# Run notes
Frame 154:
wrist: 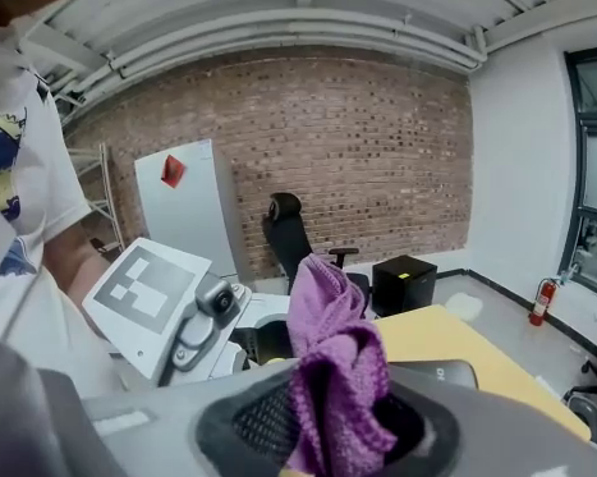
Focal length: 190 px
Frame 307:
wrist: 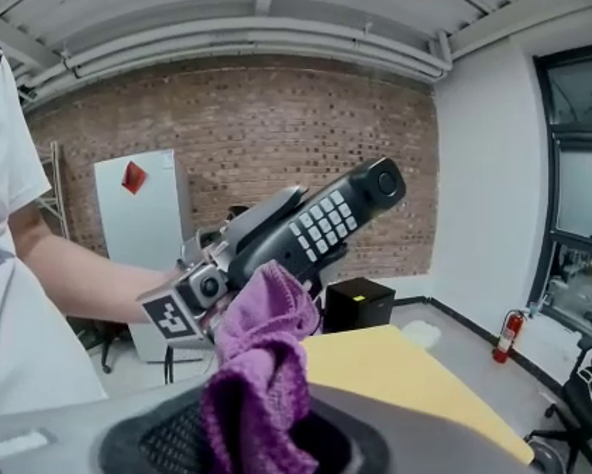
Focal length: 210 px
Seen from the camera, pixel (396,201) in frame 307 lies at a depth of 0.20 meters.
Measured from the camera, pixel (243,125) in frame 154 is 1.64 meters away.
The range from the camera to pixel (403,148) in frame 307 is 2.18 meters.
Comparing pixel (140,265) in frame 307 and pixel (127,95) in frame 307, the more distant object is pixel (127,95) in frame 307.
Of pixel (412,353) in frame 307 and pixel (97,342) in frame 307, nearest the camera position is pixel (412,353) in frame 307.
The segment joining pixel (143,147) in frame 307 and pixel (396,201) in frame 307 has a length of 2.10 meters.
